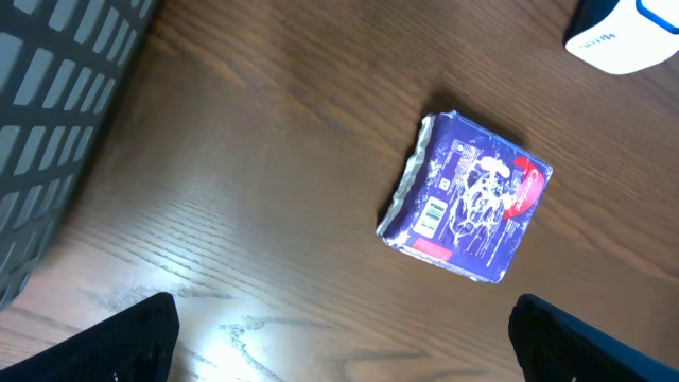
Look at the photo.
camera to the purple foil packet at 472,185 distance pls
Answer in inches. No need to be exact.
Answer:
12in
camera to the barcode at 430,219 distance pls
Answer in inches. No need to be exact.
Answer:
12in
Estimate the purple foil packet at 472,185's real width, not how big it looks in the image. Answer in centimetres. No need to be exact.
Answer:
12cm
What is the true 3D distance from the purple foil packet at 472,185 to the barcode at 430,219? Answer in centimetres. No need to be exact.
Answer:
5cm
